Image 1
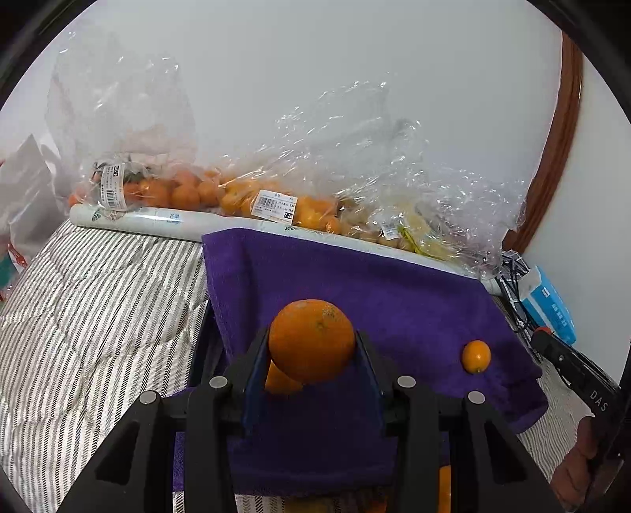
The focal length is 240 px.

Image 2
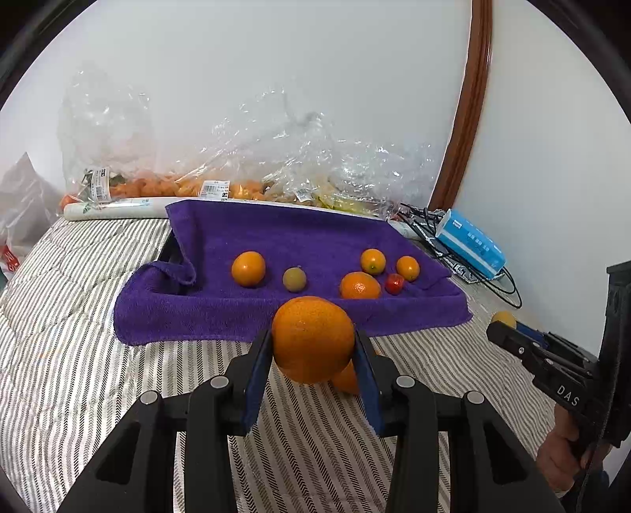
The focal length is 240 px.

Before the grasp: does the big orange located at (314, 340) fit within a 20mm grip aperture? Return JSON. {"estimate": false}
